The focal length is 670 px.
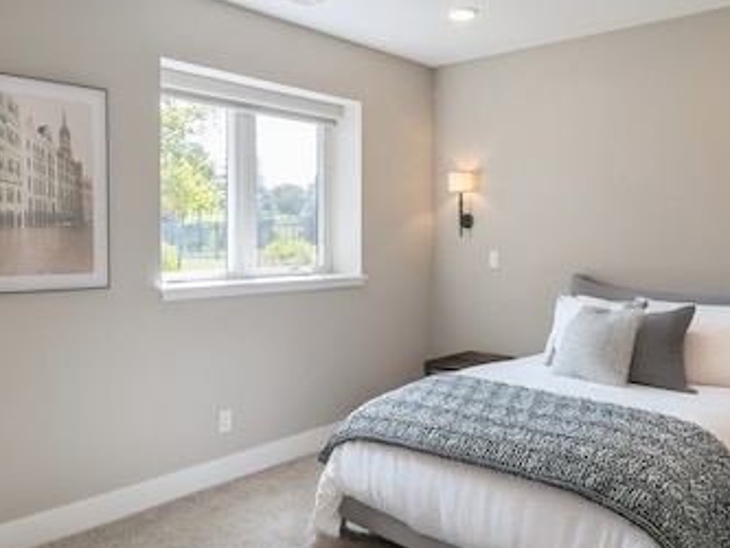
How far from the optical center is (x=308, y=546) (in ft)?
9.35

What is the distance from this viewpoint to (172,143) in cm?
348

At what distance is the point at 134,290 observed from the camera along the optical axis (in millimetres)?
3195

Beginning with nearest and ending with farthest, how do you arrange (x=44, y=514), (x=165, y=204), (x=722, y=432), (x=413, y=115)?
(x=722, y=432) < (x=44, y=514) < (x=165, y=204) < (x=413, y=115)

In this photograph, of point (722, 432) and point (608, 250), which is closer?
point (722, 432)

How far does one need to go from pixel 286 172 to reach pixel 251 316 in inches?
37.5

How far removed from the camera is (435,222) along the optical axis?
482 cm

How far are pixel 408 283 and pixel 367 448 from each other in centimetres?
207

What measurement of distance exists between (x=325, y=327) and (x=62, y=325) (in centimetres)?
158

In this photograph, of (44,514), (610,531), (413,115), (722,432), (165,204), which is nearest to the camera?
(610,531)

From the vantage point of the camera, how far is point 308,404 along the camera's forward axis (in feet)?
13.2

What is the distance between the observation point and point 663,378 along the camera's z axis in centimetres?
302

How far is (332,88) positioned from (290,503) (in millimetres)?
2370

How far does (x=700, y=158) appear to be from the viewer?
359cm

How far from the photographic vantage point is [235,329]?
364 cm

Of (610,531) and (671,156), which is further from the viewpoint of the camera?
(671,156)

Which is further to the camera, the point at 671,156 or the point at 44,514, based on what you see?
the point at 671,156

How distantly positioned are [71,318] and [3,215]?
52 centimetres

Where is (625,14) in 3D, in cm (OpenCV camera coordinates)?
(142, -141, 357)

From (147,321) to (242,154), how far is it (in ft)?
3.64

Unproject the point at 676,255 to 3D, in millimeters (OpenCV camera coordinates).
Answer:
(1741, -106, 3697)

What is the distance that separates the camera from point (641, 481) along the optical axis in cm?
202

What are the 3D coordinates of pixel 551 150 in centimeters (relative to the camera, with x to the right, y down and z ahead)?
(118, -78, 419)
